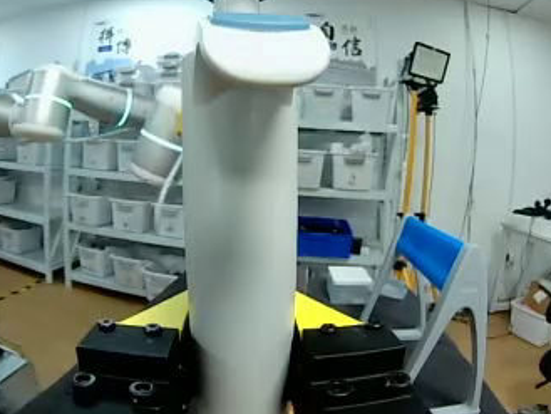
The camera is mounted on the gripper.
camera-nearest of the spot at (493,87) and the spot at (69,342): The spot at (69,342)
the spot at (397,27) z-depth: 2.51 metres
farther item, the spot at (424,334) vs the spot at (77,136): The spot at (77,136)
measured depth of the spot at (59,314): 1.99 metres
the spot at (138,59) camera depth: 2.71 metres
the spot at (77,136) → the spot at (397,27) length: 2.80 metres
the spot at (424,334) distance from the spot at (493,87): 2.93 metres
